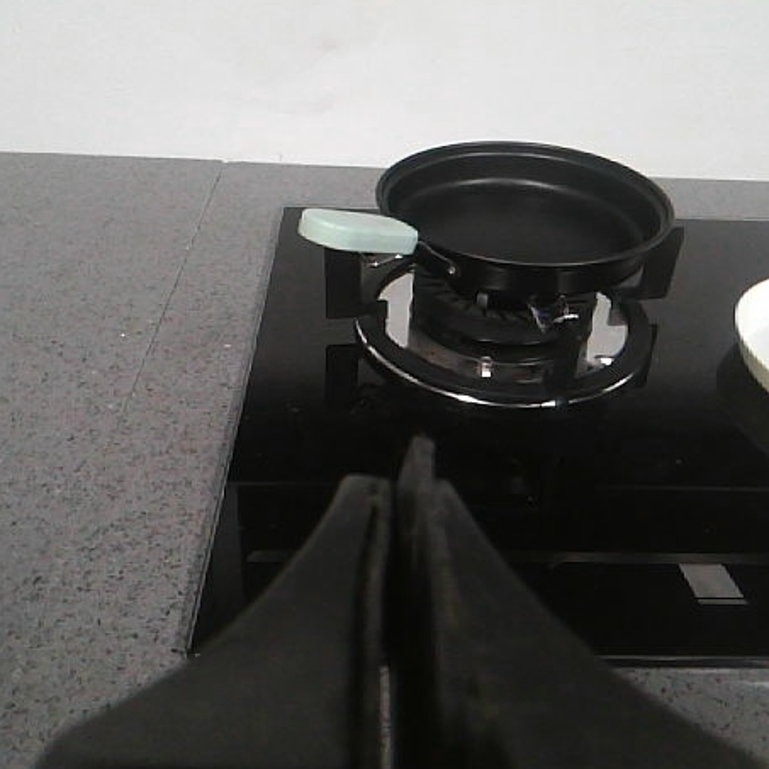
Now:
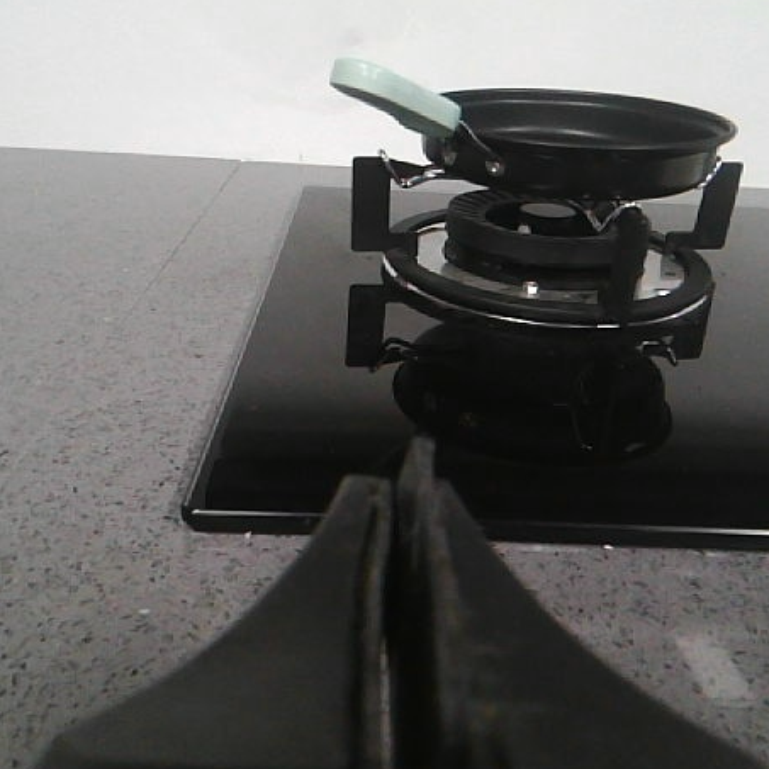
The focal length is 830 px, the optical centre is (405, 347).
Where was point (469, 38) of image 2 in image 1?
[441, 43]
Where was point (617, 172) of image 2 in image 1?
[558, 284]
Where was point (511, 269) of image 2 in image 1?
[470, 342]
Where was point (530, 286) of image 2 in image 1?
[485, 363]
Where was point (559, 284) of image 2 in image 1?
[511, 357]
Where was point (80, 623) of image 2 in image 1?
hidden
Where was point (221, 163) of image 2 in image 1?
[203, 166]
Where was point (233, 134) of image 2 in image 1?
[213, 137]
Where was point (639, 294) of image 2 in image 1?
[581, 367]
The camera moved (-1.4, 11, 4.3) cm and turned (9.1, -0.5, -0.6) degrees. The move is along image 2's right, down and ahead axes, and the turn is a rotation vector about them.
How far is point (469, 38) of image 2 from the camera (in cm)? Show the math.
Same point in image 1: (441, 43)
Lens distortion: small
Without the rotation = (441, 43) rotated by (-9.1, 0.5, 0.6) degrees = (449, 186)
Disparity in y = 186 − 38 = 148 px
Pixels from centre = 186 − 347 = -161 px
Depth = (focal length × move down − pixels from centre × move ahead) / disparity = (830 × 11 − (-161) × 4.3) / 148 = (9130 − (-692.3)) / 148 = 9822.3 / 148 = 66.4 cm
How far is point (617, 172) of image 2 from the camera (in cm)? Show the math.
Same point in image 1: (558, 284)
Lens distortion: small
Without the rotation = (558, 284) rotated by (-9.1, 0.5, 0.6) degrees = (566, 418)
Disparity in y = 418 − 172 = 246 px
Pixels from centre = 418 − 347 = 71 px
Depth = (focal length × move down − pixels from centre × move ahead) / disparity = (830 × 11 − 71 × 4.3) / 246 = (9130 − 305.3) / 246 = 8824.7 / 246 = 35.9 cm
